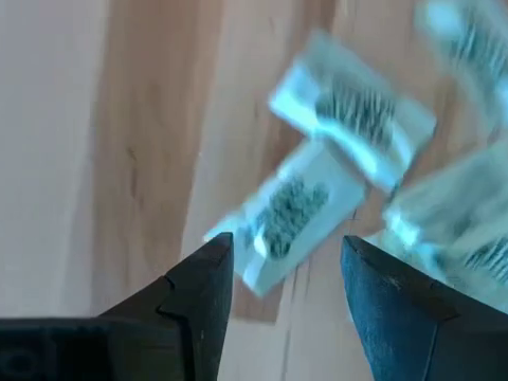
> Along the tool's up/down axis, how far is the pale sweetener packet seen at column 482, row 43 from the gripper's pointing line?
Up: 7 cm
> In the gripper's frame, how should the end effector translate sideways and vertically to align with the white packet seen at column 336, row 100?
Right: 2 cm, up: 4 cm
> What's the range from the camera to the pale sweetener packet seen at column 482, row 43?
About 14 cm
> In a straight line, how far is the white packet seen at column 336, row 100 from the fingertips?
About 7 cm
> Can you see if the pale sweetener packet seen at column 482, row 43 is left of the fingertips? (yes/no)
No
